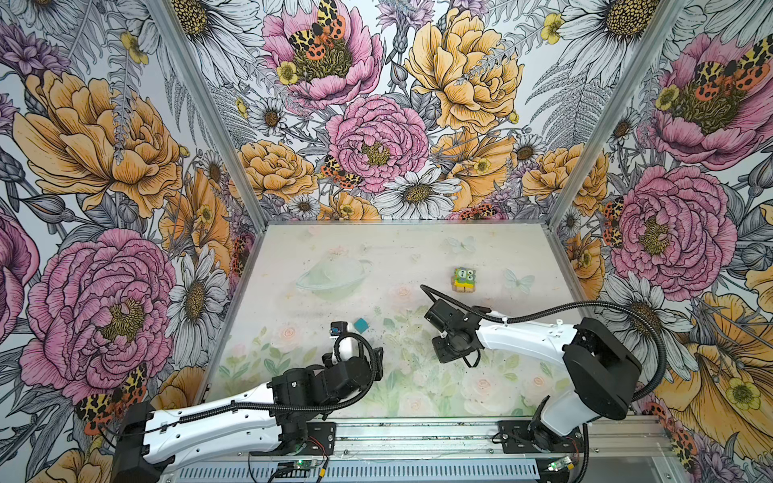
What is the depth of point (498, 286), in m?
1.047
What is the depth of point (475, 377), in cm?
85.2
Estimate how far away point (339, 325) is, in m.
0.676
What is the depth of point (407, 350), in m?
0.902
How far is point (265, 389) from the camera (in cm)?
52.9
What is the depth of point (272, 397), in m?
0.522
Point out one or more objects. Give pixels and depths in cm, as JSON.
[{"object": "teal cube block", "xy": [361, 325], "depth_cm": 93.4}]
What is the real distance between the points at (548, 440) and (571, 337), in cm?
31.5
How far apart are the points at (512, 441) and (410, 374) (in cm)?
29.4
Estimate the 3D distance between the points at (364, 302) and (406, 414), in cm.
35.3
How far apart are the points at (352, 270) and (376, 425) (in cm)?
49.9
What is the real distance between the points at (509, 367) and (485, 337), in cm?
34.9
